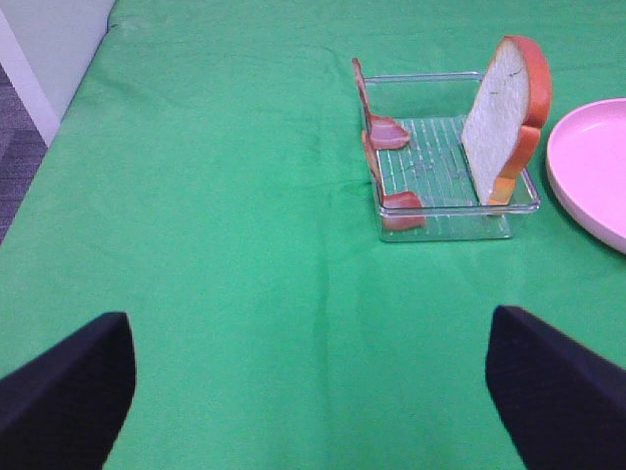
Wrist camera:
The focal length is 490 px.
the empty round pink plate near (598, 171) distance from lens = 48.3 cm
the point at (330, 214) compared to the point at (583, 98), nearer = the point at (330, 214)
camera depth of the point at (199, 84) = 59.6 cm
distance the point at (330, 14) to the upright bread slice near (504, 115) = 38.2 cm
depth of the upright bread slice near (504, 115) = 41.3 cm
